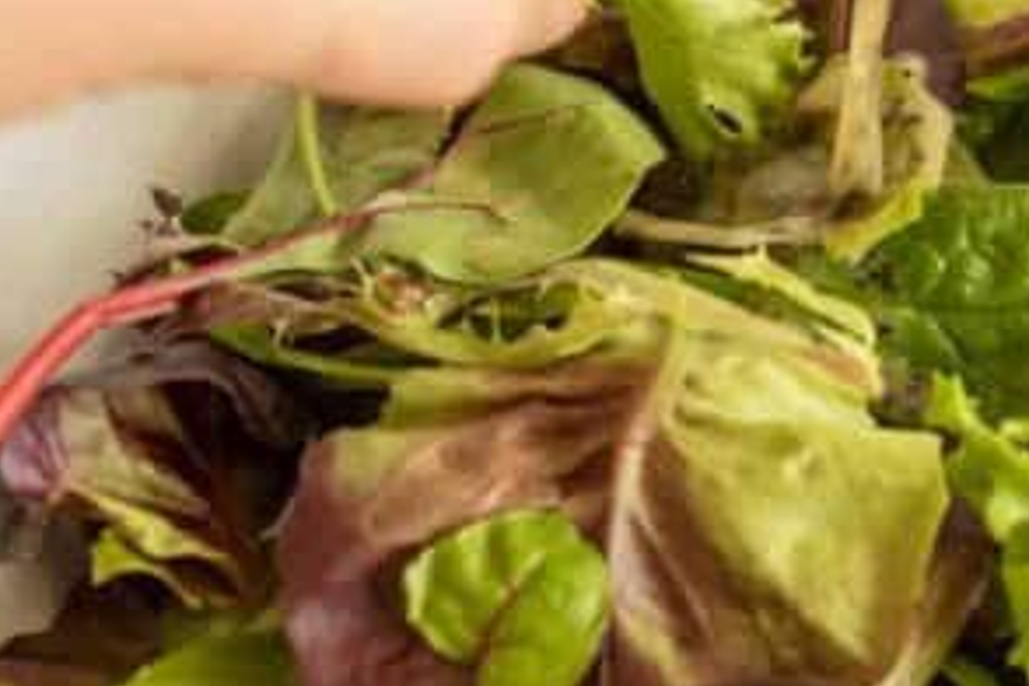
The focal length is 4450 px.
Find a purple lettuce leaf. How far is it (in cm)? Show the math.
Pixel: (649, 533)
Edges: (285, 603), (943, 505)
Size in pixels = √((943 − 285)² + (603 − 505)²) = 665 px
Real size ≈ 6.9 cm
Distance from the camera = focal length × real size / size in pixels = 4450 × 6.9 / 665 = 46.2 cm
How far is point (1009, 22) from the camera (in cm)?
53.9
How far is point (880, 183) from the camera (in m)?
0.503
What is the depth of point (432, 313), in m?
0.486
